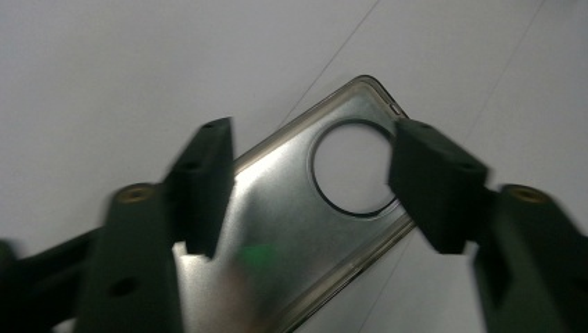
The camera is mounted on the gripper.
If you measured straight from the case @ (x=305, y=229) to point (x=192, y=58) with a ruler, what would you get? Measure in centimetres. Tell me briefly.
Close to 11.0 centimeters.

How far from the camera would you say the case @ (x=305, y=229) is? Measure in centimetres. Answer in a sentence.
The depth is 15.2 centimeters.

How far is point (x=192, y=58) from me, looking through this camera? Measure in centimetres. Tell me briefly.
About 16.3 centimeters from the camera.

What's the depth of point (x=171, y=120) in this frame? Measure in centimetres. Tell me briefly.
15.5 centimeters from the camera.

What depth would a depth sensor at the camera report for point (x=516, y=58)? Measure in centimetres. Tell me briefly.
Estimated at 19.1 centimeters.

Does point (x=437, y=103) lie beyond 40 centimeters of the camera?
no

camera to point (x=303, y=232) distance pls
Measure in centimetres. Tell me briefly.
15.2 centimeters from the camera.

